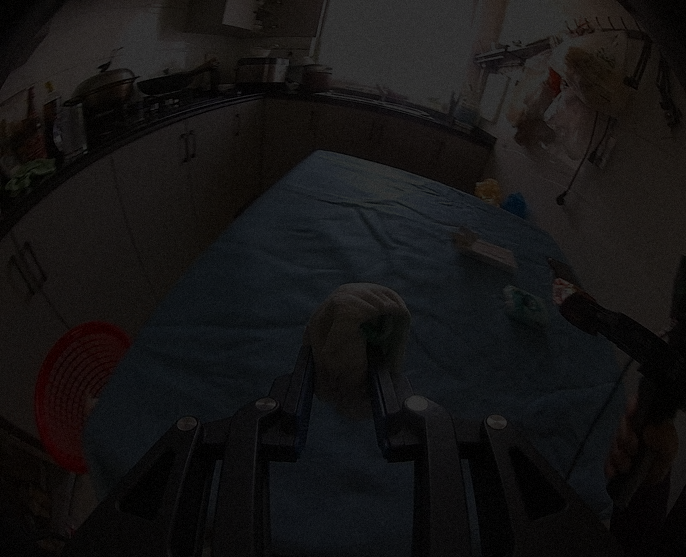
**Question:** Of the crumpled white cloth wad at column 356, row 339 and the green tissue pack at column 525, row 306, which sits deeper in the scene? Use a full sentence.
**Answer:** Comparing how far the crumpled white cloth wad at column 356, row 339 and the green tissue pack at column 525, row 306 are from the camera, the farther is the green tissue pack.

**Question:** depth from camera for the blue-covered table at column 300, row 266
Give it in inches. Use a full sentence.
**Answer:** Relative to the camera, the blue-covered table at column 300, row 266 sits at a depth of 11.5 inches.

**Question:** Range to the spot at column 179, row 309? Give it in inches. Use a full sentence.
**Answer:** The range from the camera to the spot at column 179, row 309 is 8.6 inches.

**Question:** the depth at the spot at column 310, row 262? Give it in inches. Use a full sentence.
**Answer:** The spot at column 310, row 262 lies at roughly 11.9 inches from the camera.

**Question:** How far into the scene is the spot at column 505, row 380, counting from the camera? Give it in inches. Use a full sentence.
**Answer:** From the look of it, the spot at column 505, row 380 is 9.0 inches from the camera.

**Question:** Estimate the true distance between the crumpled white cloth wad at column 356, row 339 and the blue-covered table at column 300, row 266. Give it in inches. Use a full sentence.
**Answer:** Going straight from the crumpled white cloth wad at column 356, row 339 to the blue-covered table at column 300, row 266 covers 7.9 inches.

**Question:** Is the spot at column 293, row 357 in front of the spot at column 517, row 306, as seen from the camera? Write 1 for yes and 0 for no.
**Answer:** 1

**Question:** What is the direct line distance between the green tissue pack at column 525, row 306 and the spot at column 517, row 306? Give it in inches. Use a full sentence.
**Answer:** The actual distance between the green tissue pack at column 525, row 306 and the spot at column 517, row 306 is close to 0.7 inches.

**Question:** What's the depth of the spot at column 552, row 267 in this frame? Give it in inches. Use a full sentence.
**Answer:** From the lens, the spot at column 552, row 267 is about 17.3 inches away.

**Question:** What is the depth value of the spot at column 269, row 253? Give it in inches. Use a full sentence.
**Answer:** The scene depth at the spot at column 269, row 253 is 11.7 inches.

